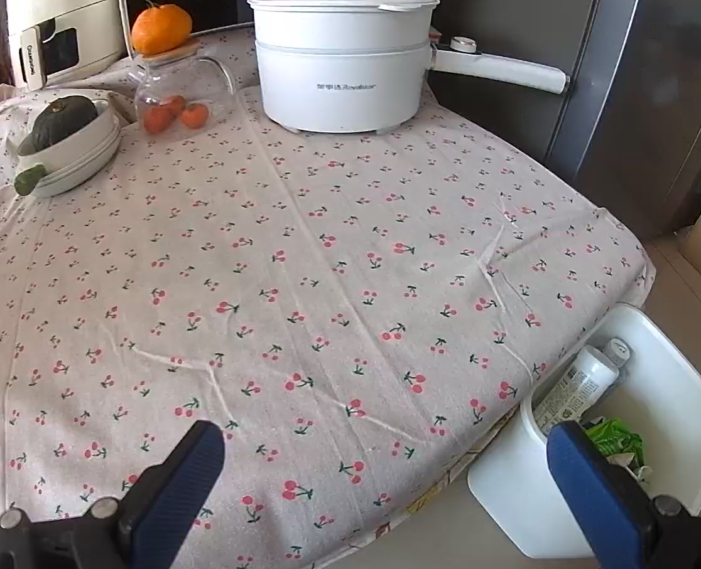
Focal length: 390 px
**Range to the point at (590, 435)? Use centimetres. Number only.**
32.4

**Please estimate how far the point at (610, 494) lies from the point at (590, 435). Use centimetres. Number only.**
34.3

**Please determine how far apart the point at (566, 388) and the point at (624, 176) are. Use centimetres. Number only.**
45.8

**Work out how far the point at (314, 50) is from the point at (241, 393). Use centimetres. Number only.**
34.4

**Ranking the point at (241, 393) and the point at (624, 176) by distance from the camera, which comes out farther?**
point at (624, 176)

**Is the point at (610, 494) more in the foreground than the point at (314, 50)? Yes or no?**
yes

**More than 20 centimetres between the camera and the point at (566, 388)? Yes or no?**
yes

